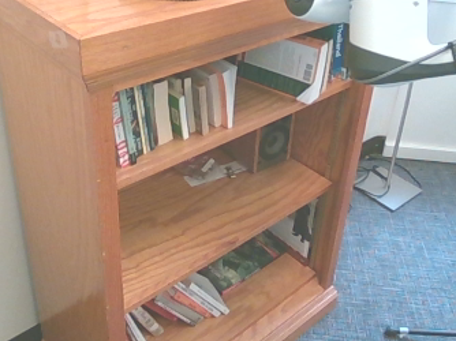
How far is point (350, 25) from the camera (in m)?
0.715
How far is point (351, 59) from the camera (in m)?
0.709
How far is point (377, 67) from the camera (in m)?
0.680
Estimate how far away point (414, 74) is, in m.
0.673
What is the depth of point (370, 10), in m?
0.678
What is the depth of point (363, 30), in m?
0.688
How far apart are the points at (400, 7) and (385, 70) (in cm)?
7.8
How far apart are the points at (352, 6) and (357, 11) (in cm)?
1.2
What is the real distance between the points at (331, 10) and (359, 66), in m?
0.087
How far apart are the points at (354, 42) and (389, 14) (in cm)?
5.8
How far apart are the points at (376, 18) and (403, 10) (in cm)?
3.3
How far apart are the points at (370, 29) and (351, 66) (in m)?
0.055
